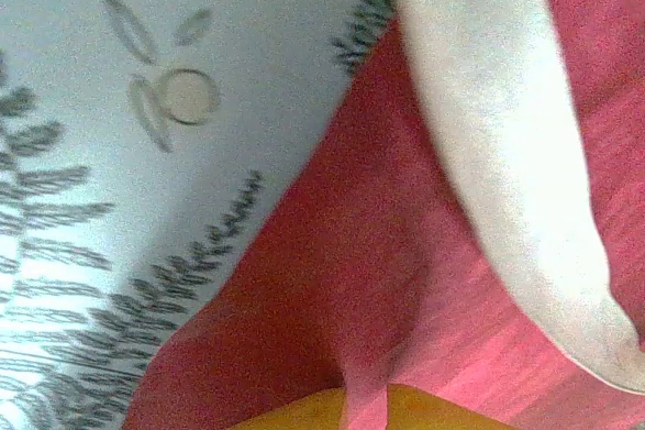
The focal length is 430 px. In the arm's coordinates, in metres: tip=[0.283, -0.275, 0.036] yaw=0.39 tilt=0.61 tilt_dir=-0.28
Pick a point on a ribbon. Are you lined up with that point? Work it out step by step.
Ribbon: pixel (516, 194)
Going straight down, the gripper lands at: (350, 383)
Offset right in the picture ≈ 0.035 m
Offset up in the picture ≈ 0.043 m
Picture right, in the arm's axes = (cos(yaw), sin(yaw)) = (cos(0.39), sin(0.39)) = (0.925, 0.380)
Picture up, in the arm's axes = (-sin(yaw), cos(yaw)) = (-0.380, 0.925)
Move = offset right · picture right + offset up · picture up = 0.035 · (0.925, 0.380) + 0.043 · (-0.380, 0.925) = (0.016, 0.053) m
Target = tip + move = (0.283, -0.275) + (0.016, 0.053) = (0.299, -0.222) m
Distance to move = √(0.016² + 0.053²) = 0.055 m
Lined up (within 0.02 m)? 0.055 ≥ 0.02, so no
